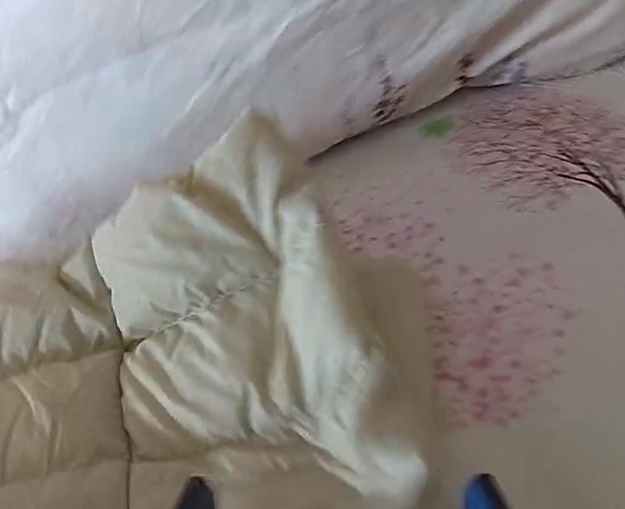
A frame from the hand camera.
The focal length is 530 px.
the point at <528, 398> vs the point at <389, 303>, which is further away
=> point at <389, 303>
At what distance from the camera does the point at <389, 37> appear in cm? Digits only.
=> 25.7
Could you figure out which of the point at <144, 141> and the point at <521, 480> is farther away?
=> point at <144, 141>
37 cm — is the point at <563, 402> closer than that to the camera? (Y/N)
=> Y
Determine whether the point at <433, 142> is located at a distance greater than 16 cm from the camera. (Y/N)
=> Y
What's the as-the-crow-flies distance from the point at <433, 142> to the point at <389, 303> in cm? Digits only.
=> 11.7
